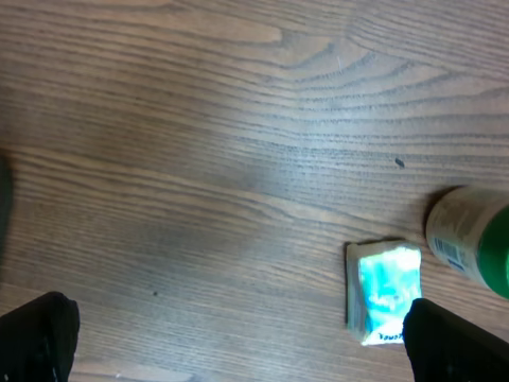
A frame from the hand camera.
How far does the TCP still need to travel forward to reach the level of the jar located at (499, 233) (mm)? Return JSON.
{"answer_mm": 99}

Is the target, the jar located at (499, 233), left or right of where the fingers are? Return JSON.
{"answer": "right"}

